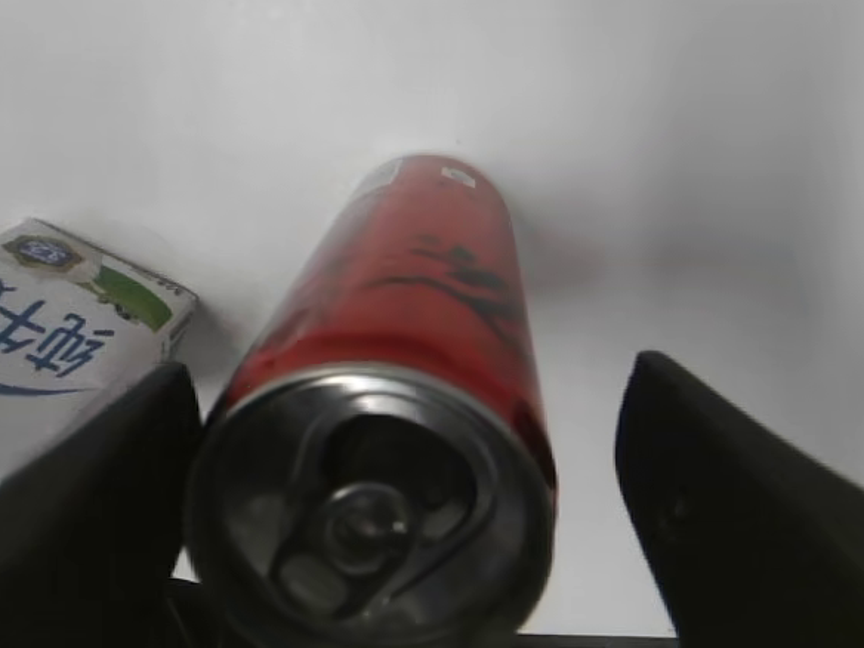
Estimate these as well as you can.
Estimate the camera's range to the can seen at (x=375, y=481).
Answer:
~99 mm
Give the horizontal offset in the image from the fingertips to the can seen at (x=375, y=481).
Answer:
left 5 mm
